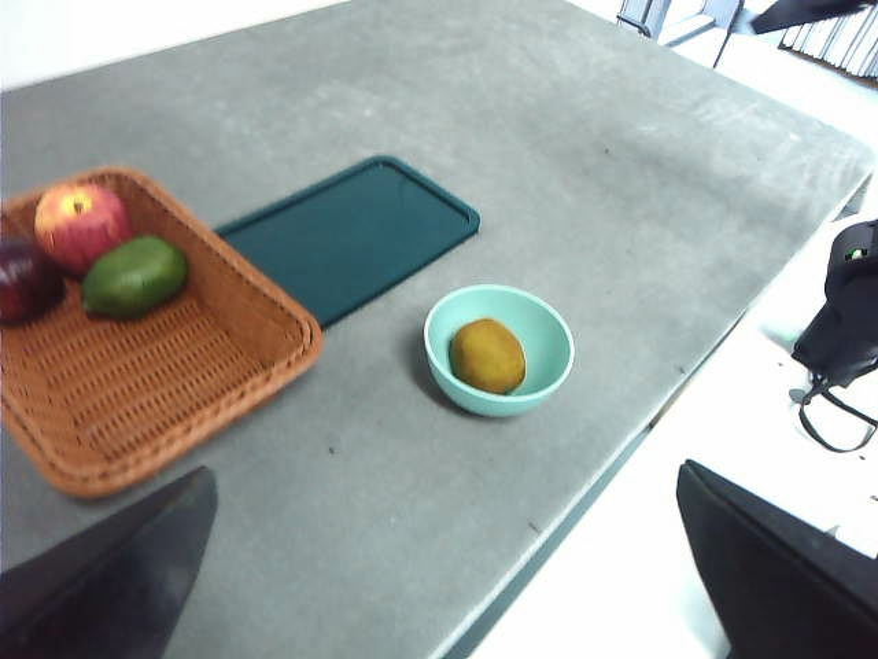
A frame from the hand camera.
Could you estimate how far the flat dark green tray is from the camera?
~0.633m.
Quick check: how far is the brown wicker basket at (152,372) from the bowl at (528,360)?
~0.305m.
I need the width of the red apple.
~0.069m.
How long is the green fruit at (135,275), as best you can tell?
~0.083m.
Which is the closer of the two, the grey desk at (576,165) or the brown wicker basket?
The brown wicker basket.
Does the golden oval fruit measure less than 0.091m from side to side?
Yes.
